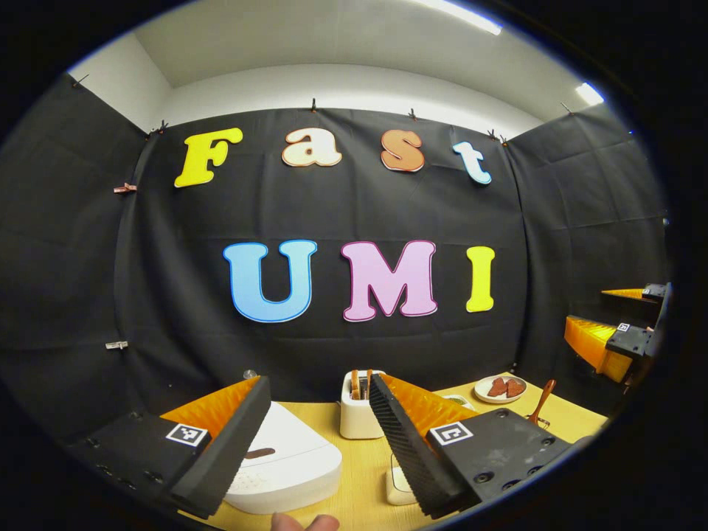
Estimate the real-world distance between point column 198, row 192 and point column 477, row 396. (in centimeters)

133 cm

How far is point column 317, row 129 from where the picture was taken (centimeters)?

83 cm

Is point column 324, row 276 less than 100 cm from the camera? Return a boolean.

True

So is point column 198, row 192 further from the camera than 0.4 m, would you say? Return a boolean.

True

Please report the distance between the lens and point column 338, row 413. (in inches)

25 in

